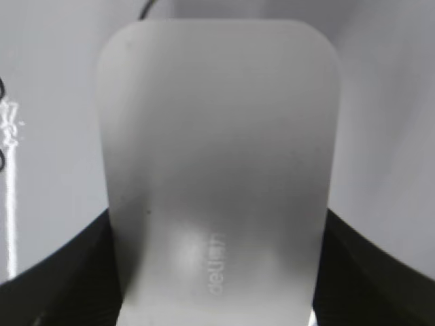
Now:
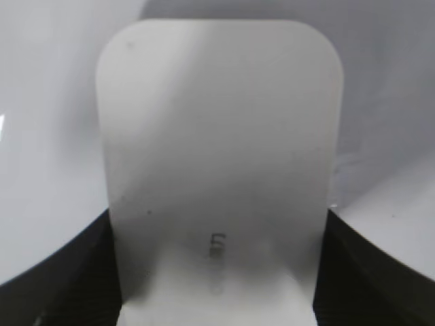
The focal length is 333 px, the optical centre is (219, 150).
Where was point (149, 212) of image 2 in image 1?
moved
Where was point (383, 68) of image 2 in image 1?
[40, 50]
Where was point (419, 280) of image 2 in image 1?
on the gripper
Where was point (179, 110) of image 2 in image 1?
out of view
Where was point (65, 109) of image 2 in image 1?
out of view
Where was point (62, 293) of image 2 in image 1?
on the gripper
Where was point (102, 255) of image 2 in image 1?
on the gripper
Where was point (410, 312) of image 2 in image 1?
on the gripper
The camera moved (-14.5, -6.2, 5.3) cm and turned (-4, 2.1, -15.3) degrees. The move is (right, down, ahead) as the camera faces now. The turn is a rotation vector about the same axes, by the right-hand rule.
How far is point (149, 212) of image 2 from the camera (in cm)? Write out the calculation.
In image 1: it moved, so can't triangulate
Estimated depth ≈ 9.1 cm
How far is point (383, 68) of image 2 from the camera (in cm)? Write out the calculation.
In image 1: (40, 50)
Lens distortion: small
Without the rotation = (40, 50) rotated by (4, -2.1, 15.3) degrees = (56, -26)
Parallax in x = 56 - 383 = -327 px
Pixels from centre = 56 - 219 = -163 px
Depth = (focal length × move right - pixels from centre × move ahead) / parallax = (333 × (-14.5) - (-163) × 5.3) / (-327) = (-4828.5 - (-863.9)) / (-327) = -3964.6 / (-327) = 12.1 cm
